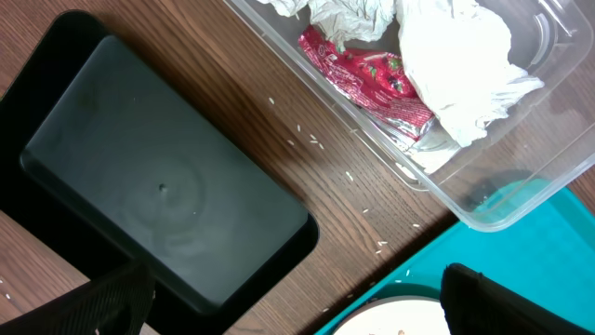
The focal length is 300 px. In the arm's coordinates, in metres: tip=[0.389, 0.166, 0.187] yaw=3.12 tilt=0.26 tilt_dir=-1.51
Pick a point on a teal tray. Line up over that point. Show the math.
Teal tray: pixel (535, 256)
Spot straight below the gripper: (302, 164)
Offset right in the image ≈ 0.229 m
Offset up in the image ≈ -0.086 m
Image right, in the arm's axes = (cos(yaw), sin(yaw)) = (cos(3.12), sin(3.12)) = (-1.000, 0.022)
Image up, in the arm's axes = (-sin(yaw), cos(yaw)) = (-0.022, -1.000)
Move = offset right × image right + offset up × image up = 0.229 × (-1.000, 0.022) + (-0.086) × (-0.022, -1.000) = (-0.227, 0.091) m
Goal = tip + move = (0.389, 0.166) + (-0.227, 0.091) = (0.162, 0.257) m
Distance to move = √((-0.227)² + 0.091²) = 0.245 m
Already lined up (within 0.02 m)? 0.245 ≥ 0.02, so no
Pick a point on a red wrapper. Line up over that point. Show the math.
Red wrapper: pixel (364, 73)
Spot straight below the gripper: (302, 164)
Offset right in the image ≈ 0.049 m
Offset up in the image ≈ 0.080 m
Image right, in the arm's axes = (cos(yaw), sin(yaw)) = (cos(3.12), sin(3.12)) = (-1.000, 0.022)
Image up, in the arm's axes = (-sin(yaw), cos(yaw)) = (-0.022, -1.000)
Move = offset right × image right + offset up × image up = 0.049 × (-1.000, 0.022) + 0.080 × (-0.022, -1.000) = (-0.051, -0.079) m
Goal = tip + move = (0.389, 0.166) + (-0.051, -0.079) = (0.338, 0.087) m
Distance to move = √((-0.051)² + (-0.079)²) = 0.094 m
Already lined up (within 0.02 m)? 0.094 ≥ 0.02, so no
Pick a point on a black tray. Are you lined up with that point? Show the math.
Black tray: pixel (69, 222)
Spot straight below the gripper: (302, 164)
Offset right in the image ≈ -0.231 m
Offset up in the image ≈ -0.060 m
Image right, in the arm's axes = (cos(yaw), sin(yaw)) = (cos(3.12), sin(3.12)) = (-1.000, 0.022)
Image up, in the arm's axes = (-sin(yaw), cos(yaw)) = (-0.022, -1.000)
Move = offset right × image right + offset up × image up = -0.231 × (-1.000, 0.022) + (-0.060) × (-0.022, -1.000) = (0.232, 0.055) m
Goal = tip + move = (0.389, 0.166) + (0.232, 0.055) = (0.621, 0.221) m
Distance to move = √(0.232² + 0.055²) = 0.238 m
Lined up (within 0.02 m)? 0.238 ≥ 0.02, so no
